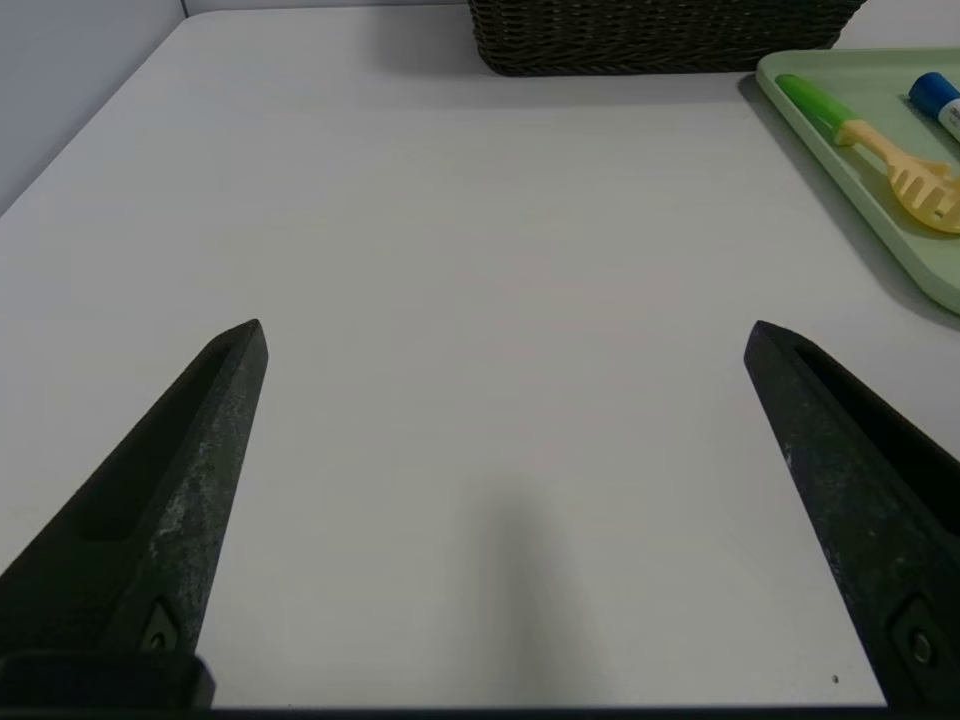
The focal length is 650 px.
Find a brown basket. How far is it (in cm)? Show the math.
Position in the image: (541, 36)
Opposite edges: (476, 37), (836, 37)
Size in the image = 836 - 476 = 360 px
True size ~ 23.1 cm
Depth = focal length * true size / size in the image = 650 * 23.1 / 360 = 41.7 cm
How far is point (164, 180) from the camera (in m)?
0.363
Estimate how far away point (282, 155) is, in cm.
37.7
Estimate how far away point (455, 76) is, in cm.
44.2
